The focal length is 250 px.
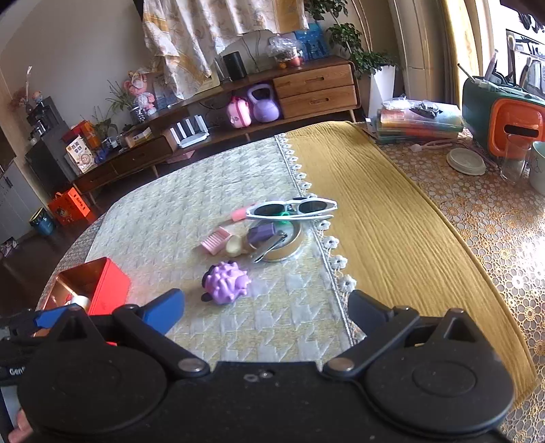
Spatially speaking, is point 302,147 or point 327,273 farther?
point 302,147

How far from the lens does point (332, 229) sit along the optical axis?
13.45 inches

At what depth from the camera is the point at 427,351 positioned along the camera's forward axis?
0.178ft

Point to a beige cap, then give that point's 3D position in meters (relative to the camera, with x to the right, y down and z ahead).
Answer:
(235, 246), at (-0.044, 0.019, 0.345)

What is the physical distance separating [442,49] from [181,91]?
1.805 meters

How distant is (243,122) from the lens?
1.578 meters

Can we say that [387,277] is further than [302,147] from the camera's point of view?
No

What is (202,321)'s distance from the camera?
296 mm

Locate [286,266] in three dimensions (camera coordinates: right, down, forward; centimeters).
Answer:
(2.4, 4.3, 32.1)

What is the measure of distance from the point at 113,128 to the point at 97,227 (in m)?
1.782

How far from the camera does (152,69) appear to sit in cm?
145.1

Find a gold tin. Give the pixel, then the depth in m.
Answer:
(290, 244), 0.319 m

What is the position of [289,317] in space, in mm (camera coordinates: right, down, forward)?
(24, 94, 269)

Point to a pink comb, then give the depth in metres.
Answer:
[215, 240], 0.392 metres

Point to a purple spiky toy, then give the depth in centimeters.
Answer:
(227,282), 27.9 centimeters

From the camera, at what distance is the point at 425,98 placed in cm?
125.8

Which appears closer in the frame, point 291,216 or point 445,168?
point 291,216

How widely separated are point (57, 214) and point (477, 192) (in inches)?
117.31

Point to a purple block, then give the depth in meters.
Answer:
[261, 232], 0.326 meters

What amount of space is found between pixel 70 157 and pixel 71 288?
2.025m

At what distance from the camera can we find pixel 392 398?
0.134 feet

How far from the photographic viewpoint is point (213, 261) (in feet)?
1.205
